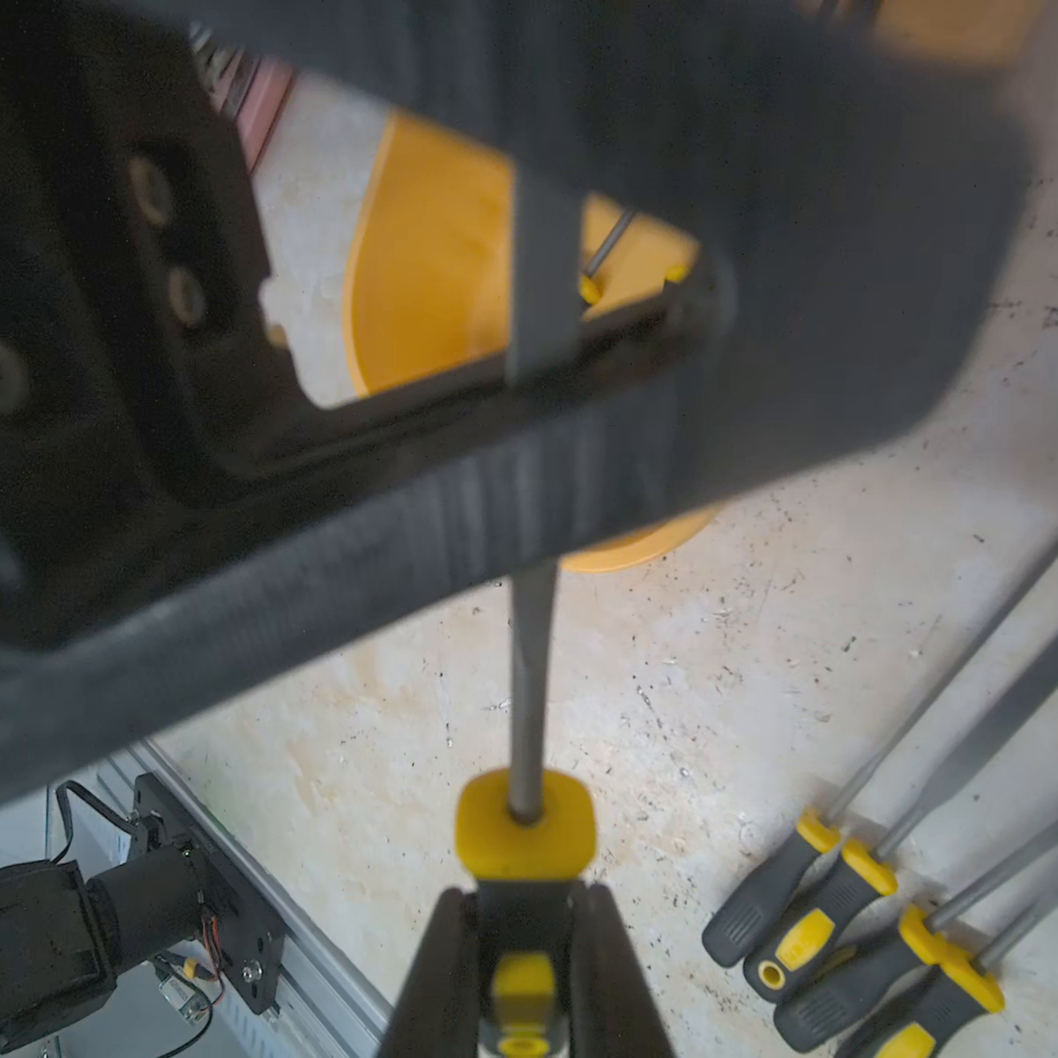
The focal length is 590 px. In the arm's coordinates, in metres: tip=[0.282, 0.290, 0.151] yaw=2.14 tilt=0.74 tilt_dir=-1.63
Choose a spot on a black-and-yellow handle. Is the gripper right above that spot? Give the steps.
Black-and-yellow handle: at (785, 960)
Where the gripper would land: (763, 691)
Gap right in the picture ≈ 0.013 m
Gap up in the picture ≈ -0.078 m
Picture right, in the arm's axes = (cos(yaw), sin(yaw)) = (cos(2.14), sin(2.14)) = (-0.539, 0.842)
Picture up, in the arm's axes = (-sin(yaw), cos(yaw)) = (-0.842, -0.539)
Move = gap right × picture right + gap up × picture up = 0.013 × (-0.539, 0.842) + (-0.078) × (-0.842, -0.539) = (0.059, 0.053) m
Target = tip + move = (0.282, 0.290) + (0.059, 0.053) = (0.341, 0.343) m
Distance to move = √(0.059² + 0.053²) = 0.079 m
Lined up (within 0.02 m)? 0.079 ≥ 0.02, so no
